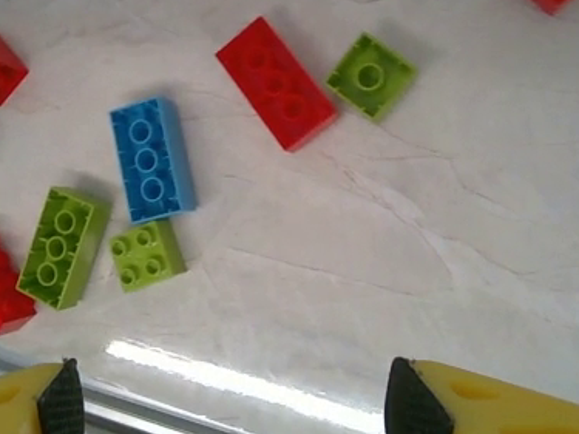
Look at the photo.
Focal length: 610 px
Which side of the long red brick at pixel x=275, y=84, left or right, should a spoon go if it must sit between the long red brick at pixel x=275, y=84 and the square green brick at pixel x=372, y=74 in the picture?
Answer: Right.
Suppose the long blue brick at pixel x=150, y=156 moved straight down the image without any sideways drift. Would it end up in the left half of the frame?
Answer: Yes.
If a gradient fades the image to black at its bottom edge, which of the square green brick at pixel x=372, y=74 or the long blue brick at pixel x=150, y=156 would be dimmed more?
Answer: The long blue brick.
